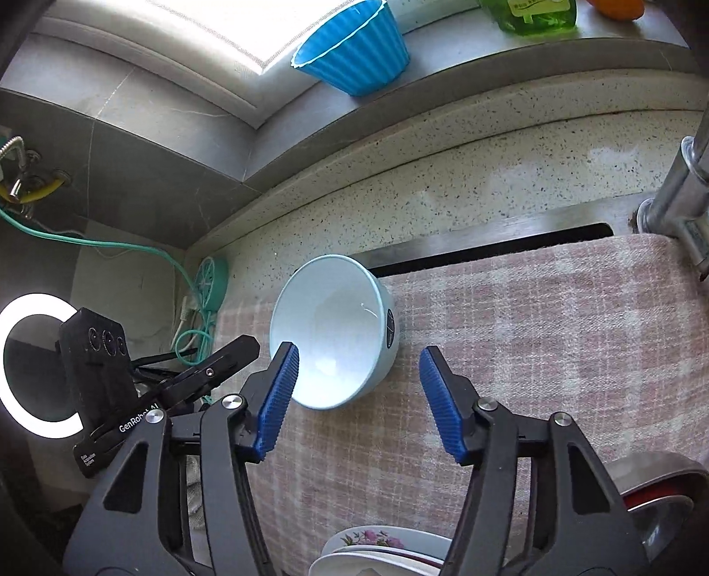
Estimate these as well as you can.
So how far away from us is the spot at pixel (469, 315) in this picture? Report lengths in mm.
Depth: 181 millimeters.
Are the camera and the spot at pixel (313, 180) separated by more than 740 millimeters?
no
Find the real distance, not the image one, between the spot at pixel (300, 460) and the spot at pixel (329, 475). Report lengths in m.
Estimated: 0.042 meters.
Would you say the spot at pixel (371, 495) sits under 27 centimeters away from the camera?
yes
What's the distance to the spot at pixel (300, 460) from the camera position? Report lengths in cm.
The depth is 24.1 centimeters.
